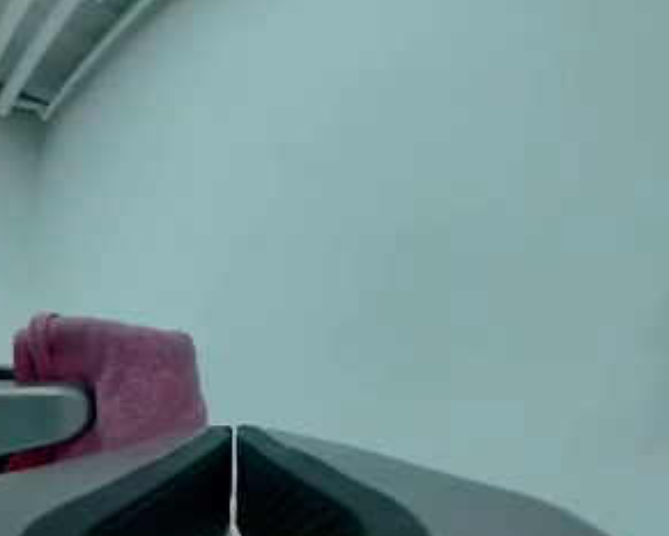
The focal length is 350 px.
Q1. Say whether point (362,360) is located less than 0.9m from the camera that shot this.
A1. Yes

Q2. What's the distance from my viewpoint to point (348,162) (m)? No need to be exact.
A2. 0.65m

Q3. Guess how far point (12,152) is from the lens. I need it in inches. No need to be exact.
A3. 51in

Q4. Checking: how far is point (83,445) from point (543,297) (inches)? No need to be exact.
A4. 22in

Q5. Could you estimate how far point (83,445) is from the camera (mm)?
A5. 116mm

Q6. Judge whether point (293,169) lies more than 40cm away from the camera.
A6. Yes

